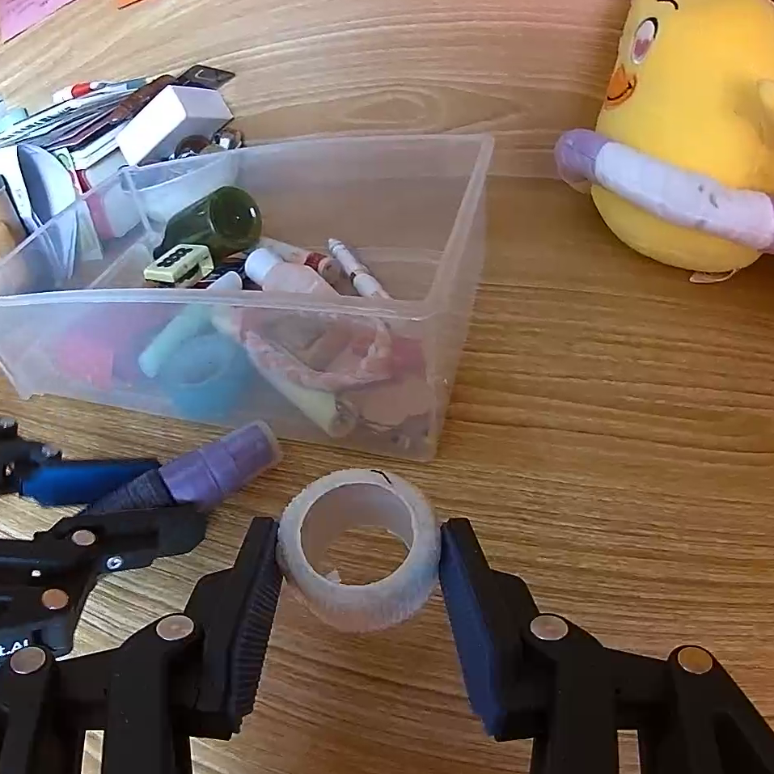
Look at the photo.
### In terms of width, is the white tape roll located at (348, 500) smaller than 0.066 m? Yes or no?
Yes.

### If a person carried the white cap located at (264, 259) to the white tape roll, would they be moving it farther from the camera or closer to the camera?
closer

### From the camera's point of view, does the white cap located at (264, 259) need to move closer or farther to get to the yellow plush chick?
closer

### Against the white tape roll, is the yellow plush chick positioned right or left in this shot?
right

